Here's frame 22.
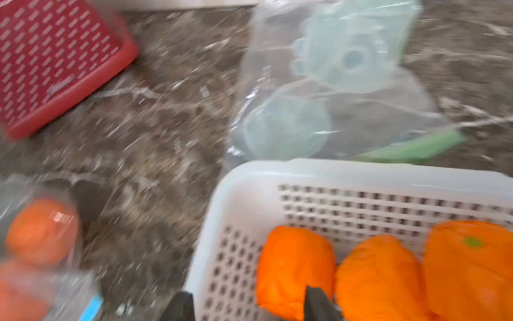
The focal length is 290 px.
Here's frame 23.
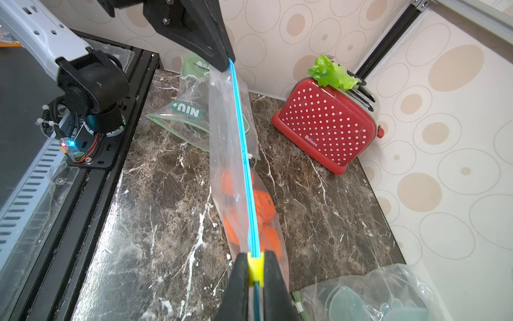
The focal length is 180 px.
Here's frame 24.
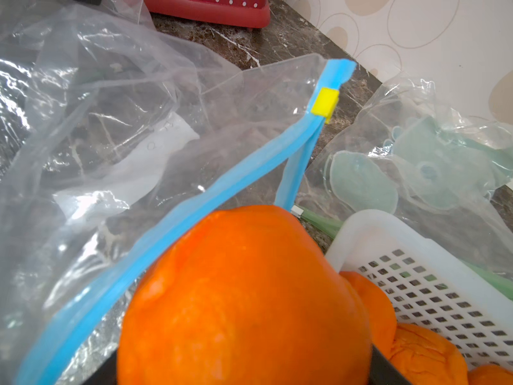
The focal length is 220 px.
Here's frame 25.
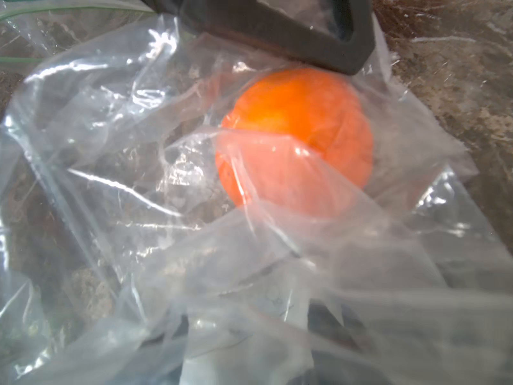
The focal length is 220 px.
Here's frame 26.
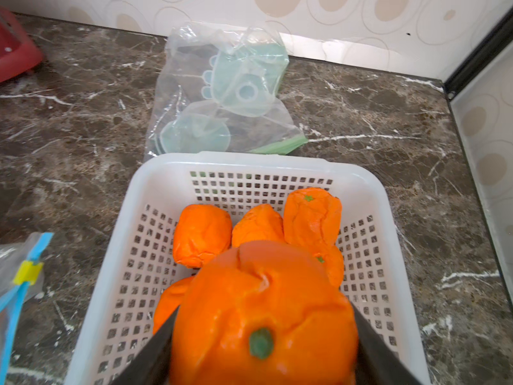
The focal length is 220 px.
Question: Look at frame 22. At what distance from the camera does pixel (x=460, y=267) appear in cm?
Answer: The depth is 18.6 cm.

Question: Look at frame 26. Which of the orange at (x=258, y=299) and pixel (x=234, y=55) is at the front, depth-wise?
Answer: The orange at (x=258, y=299) is closer.

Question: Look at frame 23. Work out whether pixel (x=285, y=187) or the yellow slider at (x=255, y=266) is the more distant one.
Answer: That's pixel (x=285, y=187).

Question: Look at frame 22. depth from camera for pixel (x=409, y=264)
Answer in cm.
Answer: Somewhere near 22.2 cm.

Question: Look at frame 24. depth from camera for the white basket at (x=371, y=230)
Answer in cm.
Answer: Its depth is about 19.7 cm.

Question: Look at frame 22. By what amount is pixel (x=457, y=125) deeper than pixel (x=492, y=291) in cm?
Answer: Depth difference is 15.3 cm.

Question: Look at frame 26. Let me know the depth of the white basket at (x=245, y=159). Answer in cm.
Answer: 23.7 cm.

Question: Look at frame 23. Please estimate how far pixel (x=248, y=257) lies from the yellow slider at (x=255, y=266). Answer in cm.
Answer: That's roughly 0.5 cm.

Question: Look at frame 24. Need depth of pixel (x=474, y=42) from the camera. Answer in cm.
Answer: The camera is 38.4 cm from pixel (x=474, y=42).

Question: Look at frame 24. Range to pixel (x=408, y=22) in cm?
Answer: 42.3 cm from the camera.

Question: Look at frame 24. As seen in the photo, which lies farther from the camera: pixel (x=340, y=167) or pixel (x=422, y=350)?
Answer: That would be pixel (x=340, y=167).

